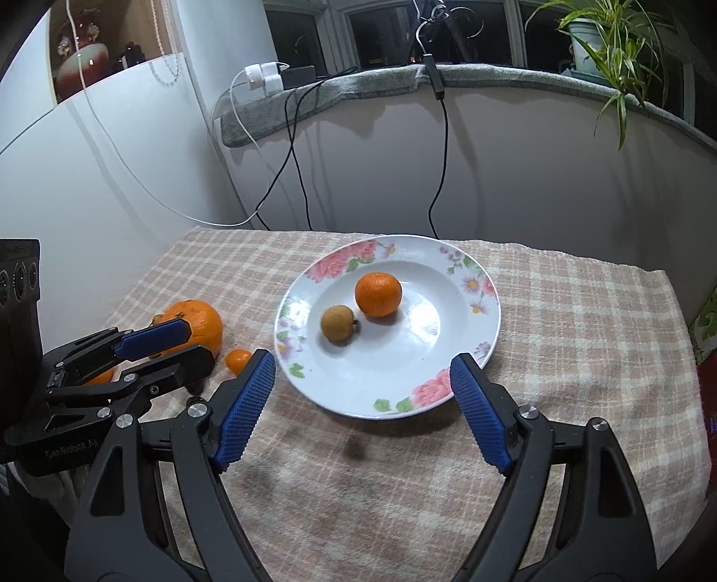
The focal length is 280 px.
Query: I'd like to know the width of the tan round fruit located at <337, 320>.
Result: The estimated width of the tan round fruit located at <337, 320> is 1.1 inches.
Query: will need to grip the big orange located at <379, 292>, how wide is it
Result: To grasp the big orange located at <379, 292>, the gripper must open about 1.5 inches.
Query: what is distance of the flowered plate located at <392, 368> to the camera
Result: The z-distance from the camera to the flowered plate located at <392, 368> is 7.9 inches.
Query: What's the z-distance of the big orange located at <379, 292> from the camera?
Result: The camera sees the big orange located at <379, 292> at a depth of 8.7 inches.
